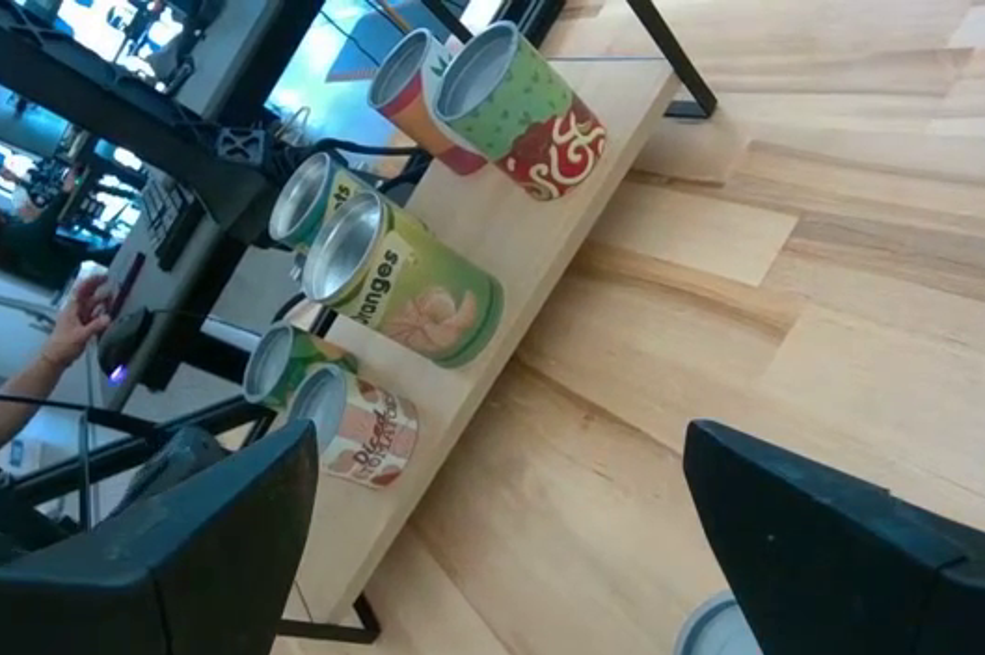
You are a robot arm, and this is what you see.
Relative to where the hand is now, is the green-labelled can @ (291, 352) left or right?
left
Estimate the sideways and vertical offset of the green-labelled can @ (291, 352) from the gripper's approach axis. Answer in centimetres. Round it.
left: 12 cm and down: 10 cm
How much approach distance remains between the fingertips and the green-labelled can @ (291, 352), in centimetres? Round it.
29 cm
